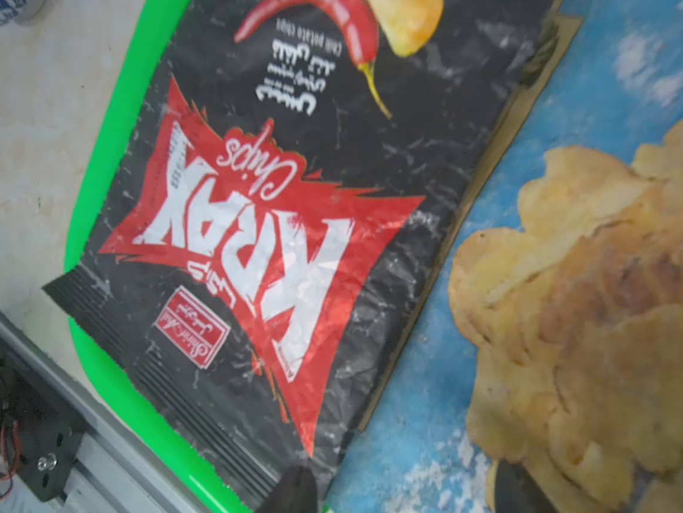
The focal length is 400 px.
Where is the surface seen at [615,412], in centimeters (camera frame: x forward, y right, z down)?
(9.9, 7.5, 4.0)

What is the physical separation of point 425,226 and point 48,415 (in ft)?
1.266

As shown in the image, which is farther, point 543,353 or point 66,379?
point 66,379

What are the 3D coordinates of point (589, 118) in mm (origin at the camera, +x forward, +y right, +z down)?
(104, 72, -37)

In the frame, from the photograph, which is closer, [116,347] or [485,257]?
[485,257]

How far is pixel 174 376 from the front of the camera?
0.173m

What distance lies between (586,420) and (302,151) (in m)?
0.121

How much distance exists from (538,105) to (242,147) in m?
0.109

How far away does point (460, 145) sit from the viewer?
0.114 metres

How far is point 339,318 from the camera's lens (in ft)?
0.437

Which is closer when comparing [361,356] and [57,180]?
[361,356]

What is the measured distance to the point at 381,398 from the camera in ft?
0.455

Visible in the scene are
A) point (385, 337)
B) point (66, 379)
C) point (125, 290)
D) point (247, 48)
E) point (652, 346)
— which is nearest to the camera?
point (652, 346)

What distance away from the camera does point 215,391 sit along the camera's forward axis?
0.160 metres

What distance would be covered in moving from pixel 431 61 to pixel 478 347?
0.277ft

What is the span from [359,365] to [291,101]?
3.60 inches

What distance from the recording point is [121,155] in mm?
213

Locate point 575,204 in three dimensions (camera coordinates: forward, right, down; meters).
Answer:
(0.104, 0.067, -0.014)

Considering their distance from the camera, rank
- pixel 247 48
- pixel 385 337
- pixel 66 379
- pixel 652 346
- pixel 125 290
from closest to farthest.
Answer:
1. pixel 652 346
2. pixel 385 337
3. pixel 247 48
4. pixel 125 290
5. pixel 66 379

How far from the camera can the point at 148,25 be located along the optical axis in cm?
20.4

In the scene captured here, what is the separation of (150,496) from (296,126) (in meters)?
0.303

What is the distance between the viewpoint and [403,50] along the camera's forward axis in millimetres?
126

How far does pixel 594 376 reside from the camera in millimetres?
102
